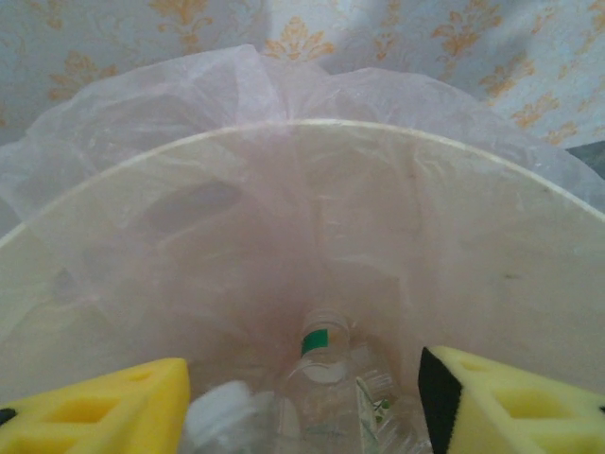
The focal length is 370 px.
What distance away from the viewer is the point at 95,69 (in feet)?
0.795

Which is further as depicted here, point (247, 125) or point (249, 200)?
point (249, 200)

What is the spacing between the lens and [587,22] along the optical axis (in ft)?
1.059

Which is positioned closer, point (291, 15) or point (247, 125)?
point (247, 125)

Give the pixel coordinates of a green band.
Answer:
[316, 340]

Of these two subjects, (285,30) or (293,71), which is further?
(285,30)

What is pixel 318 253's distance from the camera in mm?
217

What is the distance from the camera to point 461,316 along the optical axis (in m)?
0.208

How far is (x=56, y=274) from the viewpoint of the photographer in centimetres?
13.3

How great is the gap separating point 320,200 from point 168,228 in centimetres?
6.9

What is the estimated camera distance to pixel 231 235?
18.9 centimetres

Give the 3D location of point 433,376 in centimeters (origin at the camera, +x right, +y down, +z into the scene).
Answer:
(3.0, 3.3, 8.3)

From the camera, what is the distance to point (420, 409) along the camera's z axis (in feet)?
0.890

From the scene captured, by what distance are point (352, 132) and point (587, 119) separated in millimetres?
488

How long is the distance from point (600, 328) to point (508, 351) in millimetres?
61

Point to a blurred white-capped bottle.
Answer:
(218, 416)

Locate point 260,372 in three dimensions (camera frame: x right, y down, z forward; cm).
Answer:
(-3.0, 11.7, 30.1)

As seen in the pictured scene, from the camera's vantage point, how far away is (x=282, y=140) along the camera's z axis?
0.142 metres

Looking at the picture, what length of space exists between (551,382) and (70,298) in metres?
0.157
